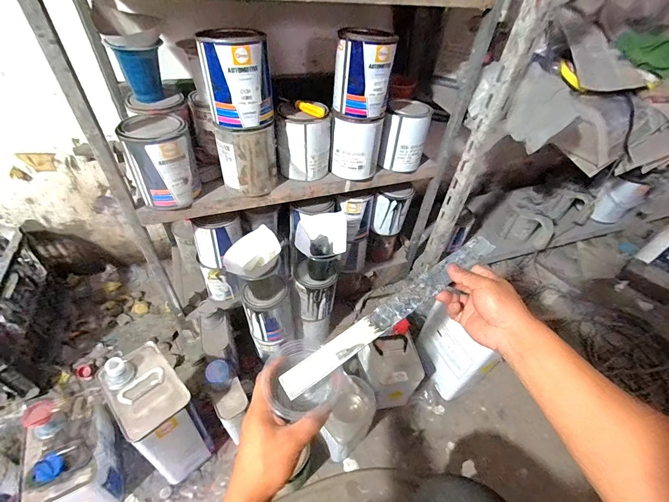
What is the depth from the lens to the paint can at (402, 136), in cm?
71.4
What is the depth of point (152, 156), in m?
0.518
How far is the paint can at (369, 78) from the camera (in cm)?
59.6
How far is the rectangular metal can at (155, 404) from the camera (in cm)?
64.5
